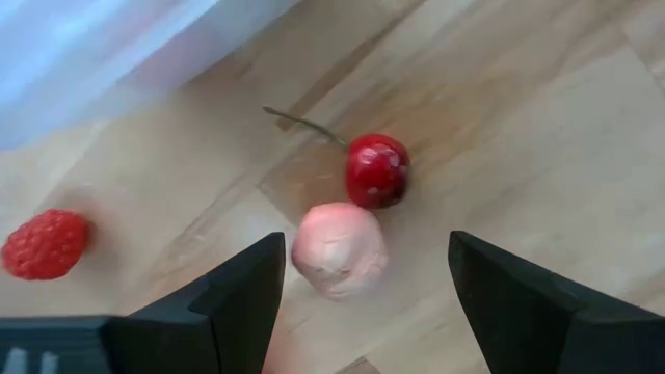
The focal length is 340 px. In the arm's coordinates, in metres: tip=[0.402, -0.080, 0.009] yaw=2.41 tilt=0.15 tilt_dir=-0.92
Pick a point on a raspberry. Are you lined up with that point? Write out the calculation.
Raspberry: at (45, 244)
Spot straight below the gripper: (372, 244)
Gap right in the image ~ -0.117 m
Gap up in the image ~ -0.006 m
Image right, in the arm's axes = (cos(yaw), sin(yaw)) = (cos(2.41), sin(2.41)) = (-0.744, 0.668)
Image up, in the arm's axes = (-sin(yaw), cos(yaw)) = (-0.668, -0.744)
Move = gap right * image right + gap up * image up = -0.117 * (-0.744, 0.668) + (-0.006) * (-0.668, -0.744) = (0.091, -0.074) m
Goal = tip + move = (0.402, -0.080) + (0.091, -0.074) = (0.493, -0.154) m
Length of the move = sqrt(0.091**2 + (-0.074)**2) = 0.117 m
Lined up (within 0.02 m)? 0.117 >= 0.02, so no
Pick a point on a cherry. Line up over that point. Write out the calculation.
Cherry: at (376, 171)
Spot straight below the gripper: (372, 244)
Gap right in the image ~ 0.001 m
Gap up in the image ~ 0.025 m
Image right, in the arm's axes = (cos(yaw), sin(yaw)) = (cos(2.41), sin(2.41)) = (-0.744, 0.668)
Image up, in the arm's axes = (-sin(yaw), cos(yaw)) = (-0.668, -0.744)
Move = gap right * image right + gap up * image up = 0.001 * (-0.744, 0.668) + 0.025 * (-0.668, -0.744) = (-0.017, -0.018) m
Goal = tip + move = (0.402, -0.080) + (-0.017, -0.018) = (0.385, -0.098) m
Length of the move = sqrt((-0.017)**2 + (-0.018)**2) = 0.025 m
Lined up before moving (within 0.02 m)? 0.025 >= 0.02, so no
